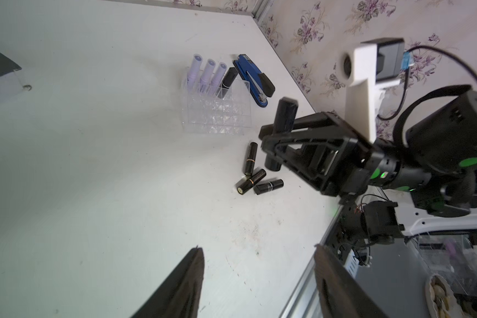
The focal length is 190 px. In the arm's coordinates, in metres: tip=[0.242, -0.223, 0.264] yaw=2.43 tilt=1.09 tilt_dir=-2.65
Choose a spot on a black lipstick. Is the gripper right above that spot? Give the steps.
Black lipstick: at (285, 113)
Where the gripper would land: (163, 258)
Offset right in the image: about 0.041 m
Offset up in the image: about 0.117 m
Image right, in the arm's axes = (cos(yaw), sin(yaw)) = (cos(2.43), sin(2.43)) = (-0.757, 0.653)
Image up, in the arm's axes = (-sin(yaw), cos(yaw)) = (-0.653, -0.757)
Move = offset right * image right + offset up * image up = 0.041 * (-0.757, 0.653) + 0.117 * (-0.653, -0.757) = (-0.107, -0.062) m
Target = tip + move = (0.242, -0.223) + (-0.107, -0.062) = (0.135, -0.285) m
Distance to move = sqrt((-0.107)^2 + (-0.062)^2) = 0.124 m
Lined up (within 0.02 m)? 0.124 >= 0.02, so no
